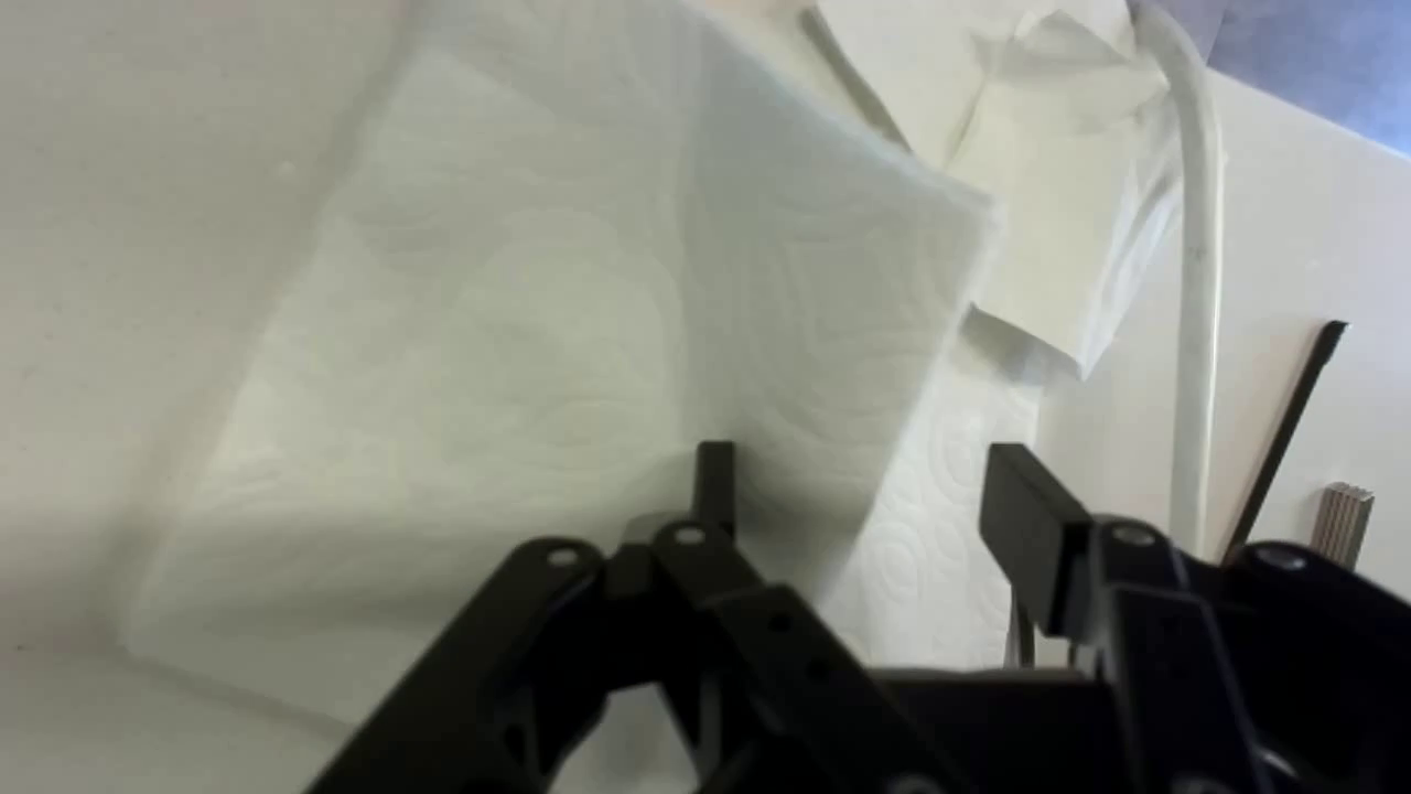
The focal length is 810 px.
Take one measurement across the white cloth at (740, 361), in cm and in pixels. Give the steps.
Physical size ≈ 21.4 cm
Endpoints: (252, 361), (1023, 361)
Size in the image = 1023 - 252 = 771 px
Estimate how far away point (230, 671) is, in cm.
18.5
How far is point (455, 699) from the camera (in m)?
0.087
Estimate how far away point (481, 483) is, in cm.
17.7
